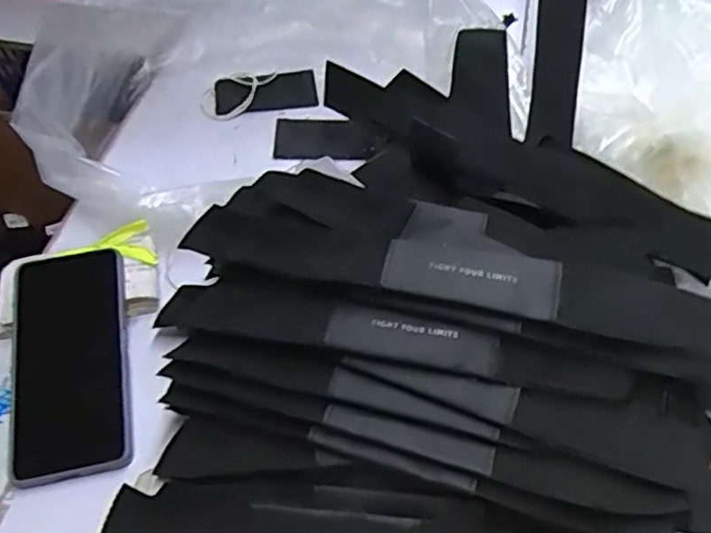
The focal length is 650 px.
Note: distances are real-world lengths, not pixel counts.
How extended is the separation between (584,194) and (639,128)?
6.6 centimetres

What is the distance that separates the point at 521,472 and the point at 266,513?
155mm

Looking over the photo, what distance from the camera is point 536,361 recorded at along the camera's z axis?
377 mm

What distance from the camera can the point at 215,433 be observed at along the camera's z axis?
415 millimetres

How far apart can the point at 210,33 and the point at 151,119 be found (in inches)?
4.05

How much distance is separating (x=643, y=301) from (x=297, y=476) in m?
0.232

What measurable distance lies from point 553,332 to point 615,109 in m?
0.232

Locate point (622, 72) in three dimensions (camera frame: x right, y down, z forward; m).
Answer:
(0.210, -0.152, 0.501)

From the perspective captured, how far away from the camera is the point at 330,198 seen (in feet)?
1.433

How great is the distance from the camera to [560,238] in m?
0.421

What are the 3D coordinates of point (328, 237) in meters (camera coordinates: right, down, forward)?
(-0.017, -0.019, 0.415)

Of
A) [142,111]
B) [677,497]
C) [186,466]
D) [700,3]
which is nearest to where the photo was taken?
[677,497]

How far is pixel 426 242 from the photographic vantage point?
40.2 cm

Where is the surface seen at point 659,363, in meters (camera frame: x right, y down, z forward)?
(0.176, 0.056, 0.367)

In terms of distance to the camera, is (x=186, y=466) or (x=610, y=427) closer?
(x=610, y=427)

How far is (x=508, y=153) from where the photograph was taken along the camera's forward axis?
52.6 centimetres

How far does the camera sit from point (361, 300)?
0.388 meters

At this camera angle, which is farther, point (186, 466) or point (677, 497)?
point (186, 466)

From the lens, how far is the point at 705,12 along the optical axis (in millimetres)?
464

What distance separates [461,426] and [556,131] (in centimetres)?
26.5

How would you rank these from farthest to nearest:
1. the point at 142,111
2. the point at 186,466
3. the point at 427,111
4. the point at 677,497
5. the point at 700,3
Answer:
1. the point at 142,111
2. the point at 427,111
3. the point at 700,3
4. the point at 186,466
5. the point at 677,497

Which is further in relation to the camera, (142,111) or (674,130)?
(142,111)

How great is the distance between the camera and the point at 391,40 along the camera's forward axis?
65.0cm
